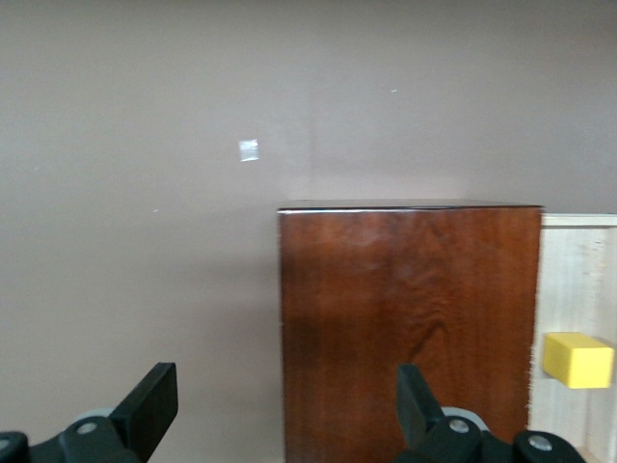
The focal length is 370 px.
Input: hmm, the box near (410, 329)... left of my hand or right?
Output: Should be right.
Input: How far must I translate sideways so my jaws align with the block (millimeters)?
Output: Best guess: 315 millimeters to the right.
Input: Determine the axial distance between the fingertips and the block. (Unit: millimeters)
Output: The block: 252 millimeters.
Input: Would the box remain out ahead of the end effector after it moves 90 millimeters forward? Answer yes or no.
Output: Yes
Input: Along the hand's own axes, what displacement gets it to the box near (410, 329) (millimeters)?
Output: Move 108 millimeters to the right, 49 millimeters down and 203 millimeters forward.
